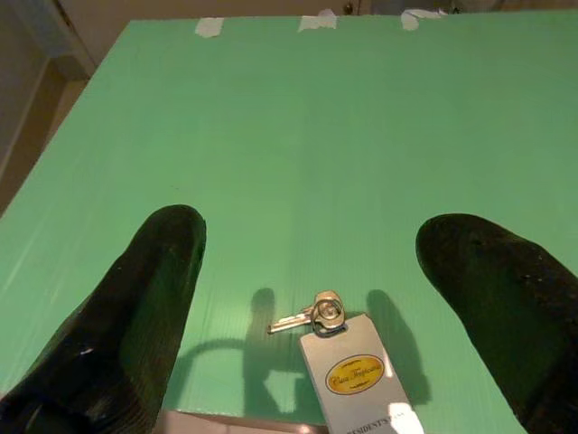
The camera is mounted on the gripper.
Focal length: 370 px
Prompt: What depth would a depth sensor at the camera report for the surface at x=195, y=72? [centimetres] Just the number.
Response: 40.5

Prompt: What's the depth of the keys at x=316, y=313 in this frame? [centimetres] Just the number.
Response: 22.8

Prompt: Quick sanity check: the surface at x=491, y=51 more than 21 centimeters out from the camera?
Response: yes

